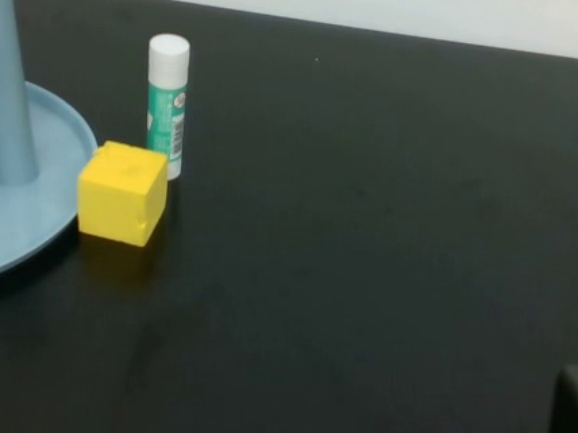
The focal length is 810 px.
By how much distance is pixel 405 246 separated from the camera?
1.462 ft

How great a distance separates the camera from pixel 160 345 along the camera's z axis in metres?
0.367

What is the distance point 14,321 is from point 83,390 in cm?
4.9

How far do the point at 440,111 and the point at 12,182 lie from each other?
286mm

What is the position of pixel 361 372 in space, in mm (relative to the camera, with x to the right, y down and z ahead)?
(33, 72, 375)

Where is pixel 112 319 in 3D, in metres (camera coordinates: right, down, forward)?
(-0.081, 0.047, 0.374)

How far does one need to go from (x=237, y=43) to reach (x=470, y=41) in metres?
0.209

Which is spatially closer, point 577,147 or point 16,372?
point 16,372

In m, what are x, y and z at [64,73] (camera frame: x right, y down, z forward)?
(-0.143, -0.091, 0.518)

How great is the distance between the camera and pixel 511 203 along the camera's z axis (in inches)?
19.32

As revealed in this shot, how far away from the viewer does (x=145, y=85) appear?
52.4cm

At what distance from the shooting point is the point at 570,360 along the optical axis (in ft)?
1.322

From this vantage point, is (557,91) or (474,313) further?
(557,91)

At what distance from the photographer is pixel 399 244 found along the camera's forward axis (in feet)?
1.462

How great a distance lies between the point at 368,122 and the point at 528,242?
5.17 inches

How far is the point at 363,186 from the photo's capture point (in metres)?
0.479

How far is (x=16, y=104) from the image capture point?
15.68 inches

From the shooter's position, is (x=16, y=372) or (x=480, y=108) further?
(x=480, y=108)

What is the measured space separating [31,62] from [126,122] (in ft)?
0.276

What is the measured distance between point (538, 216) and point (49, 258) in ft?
0.913

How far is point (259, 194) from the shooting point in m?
0.458
